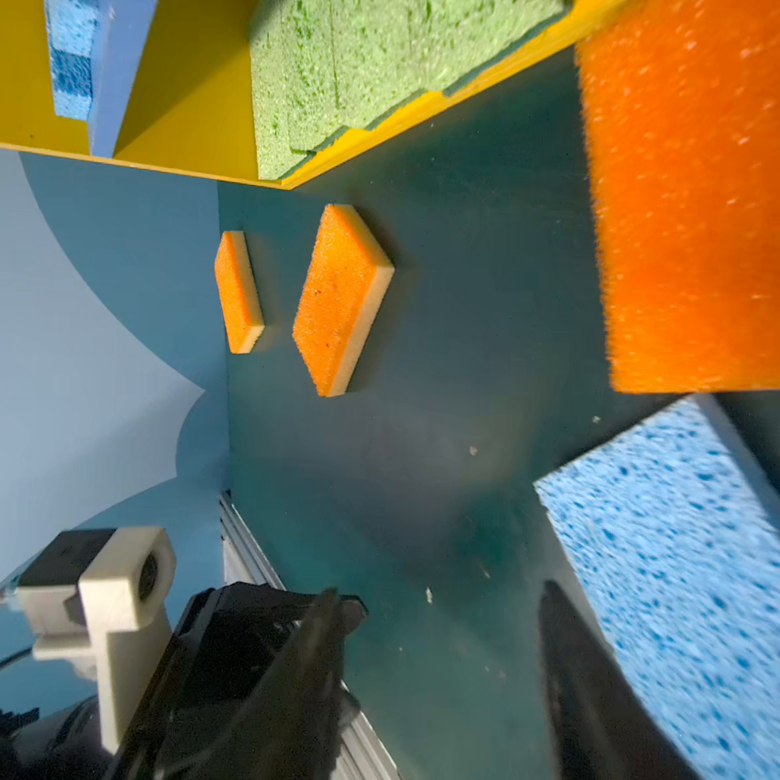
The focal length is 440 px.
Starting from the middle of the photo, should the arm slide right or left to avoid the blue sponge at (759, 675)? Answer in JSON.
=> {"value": "left"}
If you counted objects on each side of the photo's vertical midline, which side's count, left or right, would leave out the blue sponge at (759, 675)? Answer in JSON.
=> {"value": "left"}
